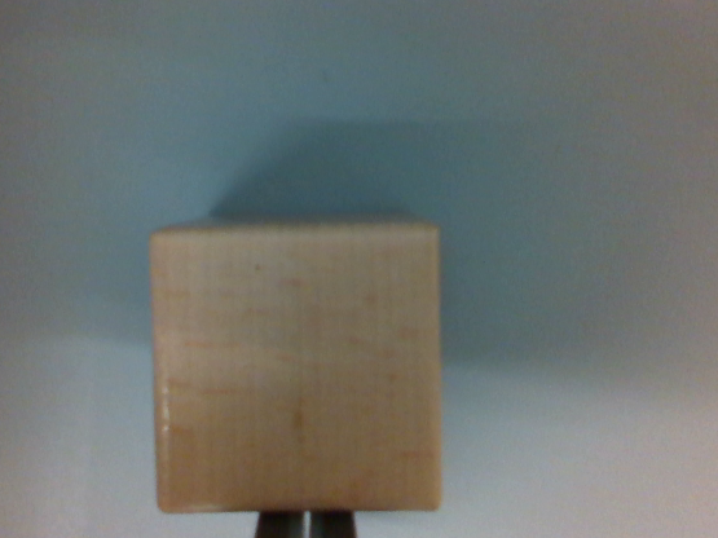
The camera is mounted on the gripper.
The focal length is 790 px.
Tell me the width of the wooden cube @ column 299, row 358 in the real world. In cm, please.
About 4.1 cm, judging by the image.
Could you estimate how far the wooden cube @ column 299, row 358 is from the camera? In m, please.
0.113 m.
